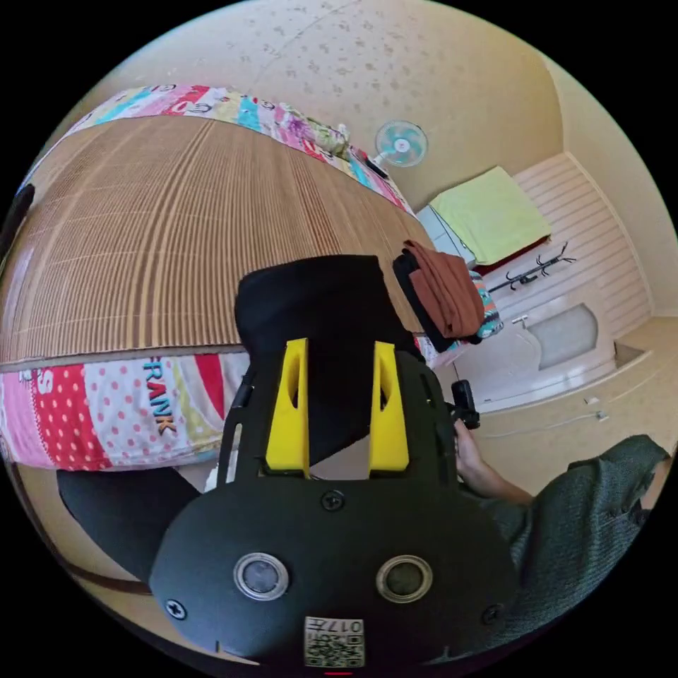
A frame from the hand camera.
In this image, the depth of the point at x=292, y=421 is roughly 7.4 centimetres.
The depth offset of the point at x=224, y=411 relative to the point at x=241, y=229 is -7.9 centimetres.
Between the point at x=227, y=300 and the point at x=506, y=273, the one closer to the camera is the point at x=227, y=300.
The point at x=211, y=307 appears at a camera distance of 20.3 centimetres.
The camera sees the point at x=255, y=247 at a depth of 27.3 centimetres.
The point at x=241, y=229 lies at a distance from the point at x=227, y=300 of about 13.9 centimetres.
